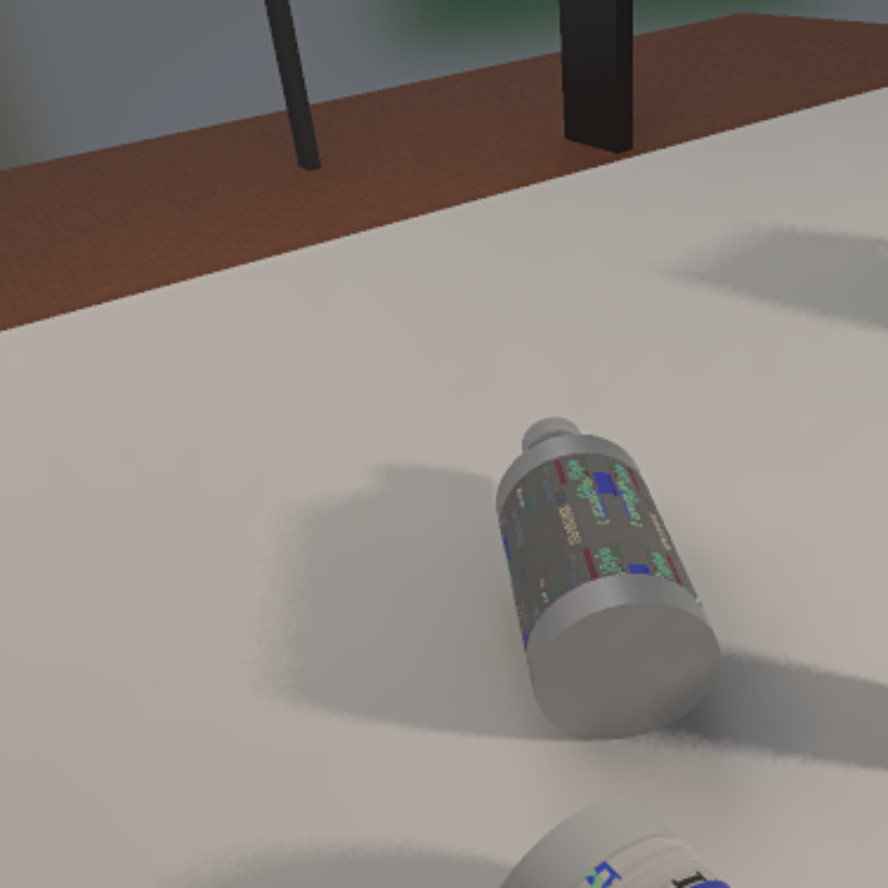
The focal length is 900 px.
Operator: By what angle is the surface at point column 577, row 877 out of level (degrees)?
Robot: 14
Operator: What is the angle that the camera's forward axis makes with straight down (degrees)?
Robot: 59
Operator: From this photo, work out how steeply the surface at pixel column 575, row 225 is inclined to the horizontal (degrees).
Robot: 0
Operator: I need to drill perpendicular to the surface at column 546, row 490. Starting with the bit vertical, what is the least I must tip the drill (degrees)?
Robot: 26
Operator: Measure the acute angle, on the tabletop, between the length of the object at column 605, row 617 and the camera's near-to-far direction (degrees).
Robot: 0
